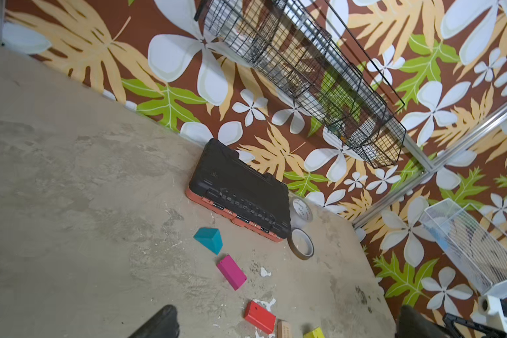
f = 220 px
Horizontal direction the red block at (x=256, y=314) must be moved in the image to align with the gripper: right.
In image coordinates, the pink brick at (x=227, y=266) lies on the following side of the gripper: left.
